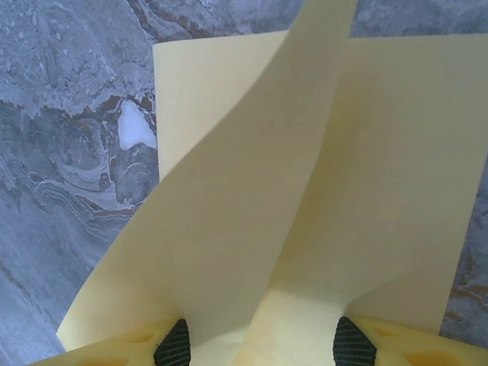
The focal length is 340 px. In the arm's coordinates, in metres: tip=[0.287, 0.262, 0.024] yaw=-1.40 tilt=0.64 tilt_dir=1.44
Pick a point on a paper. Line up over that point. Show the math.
Paper: at (240, 217)
Spot straight below the gripper: (286, 313)
Error right in the image ≈ -0.011 m
Error up in the image ≈ 0.030 m
Image right, in the arm's axes = (cos(yaw), sin(yaw)) = (cos(-1.40), sin(-1.40)) = (0.170, -0.985)
Image up, in the arm's axes = (-sin(yaw), cos(yaw)) = (0.985, 0.170)
Move = error right * image right + error up * image up = -0.011 * (0.170, -0.985) + 0.030 * (0.985, 0.170) = (0.028, 0.016) m
Target = tip + move = (0.287, 0.262) + (0.028, 0.016) = (0.315, 0.278) m
Distance to move = sqrt(0.028^2 + 0.016^2) = 0.032 m
Lined up before the move (within 0.02 m)? 0.032 >= 0.02, so no
